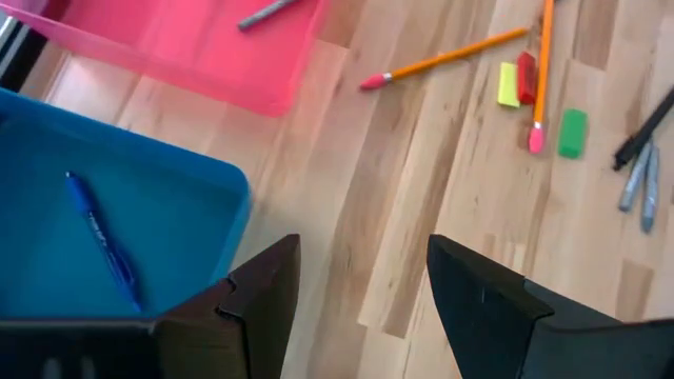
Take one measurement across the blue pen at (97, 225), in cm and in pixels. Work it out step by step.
Actual span ≈ 13.7 cm
Opposite edges: (69, 171), (140, 309)
Apparent span = √((140 - 69)² + (309 - 171)²) = 155 px
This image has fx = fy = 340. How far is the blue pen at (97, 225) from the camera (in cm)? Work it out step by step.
Distance = focal length × actual span / apparent span = 340 × 13.7 / 155 = 30.1 cm
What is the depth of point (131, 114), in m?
0.319
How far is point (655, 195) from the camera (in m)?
0.331
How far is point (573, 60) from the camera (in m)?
0.360
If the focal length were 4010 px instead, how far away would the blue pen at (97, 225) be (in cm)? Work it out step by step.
Distance = focal length × actual span / apparent span = 4010 × 13.7 / 155 = 354.4 cm
